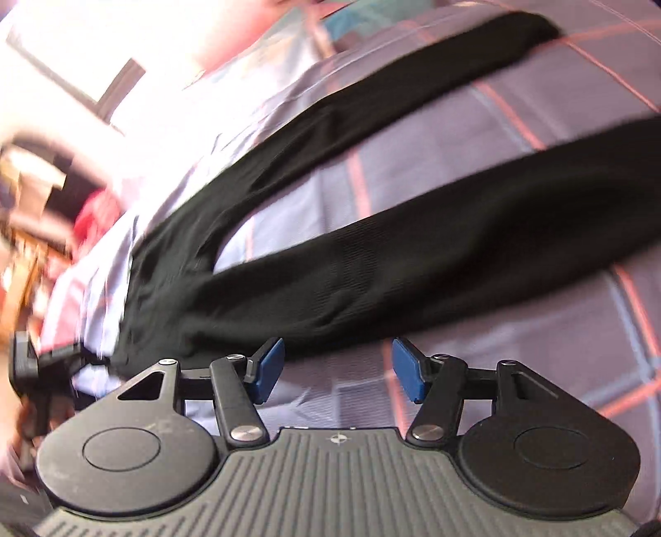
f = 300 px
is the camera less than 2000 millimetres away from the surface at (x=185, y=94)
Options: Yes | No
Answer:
Yes
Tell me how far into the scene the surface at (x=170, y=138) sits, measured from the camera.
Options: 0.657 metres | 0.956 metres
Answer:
0.956 metres
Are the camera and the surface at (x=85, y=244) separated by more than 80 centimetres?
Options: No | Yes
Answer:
Yes
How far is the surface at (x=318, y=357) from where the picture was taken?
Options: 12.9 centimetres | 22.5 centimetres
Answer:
22.5 centimetres
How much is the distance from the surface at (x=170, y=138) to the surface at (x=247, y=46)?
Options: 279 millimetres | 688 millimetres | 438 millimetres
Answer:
688 millimetres
